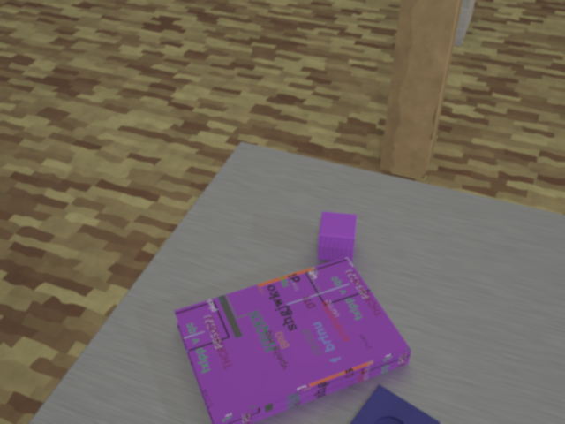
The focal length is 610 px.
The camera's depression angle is 42°.
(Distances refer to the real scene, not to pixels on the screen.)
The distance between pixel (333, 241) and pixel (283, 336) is 13.0 cm.
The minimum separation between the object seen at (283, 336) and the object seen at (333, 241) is 1.1 cm.
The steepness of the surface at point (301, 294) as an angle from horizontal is 0°.
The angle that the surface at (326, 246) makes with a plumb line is 0°.
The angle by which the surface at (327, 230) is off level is 2°.
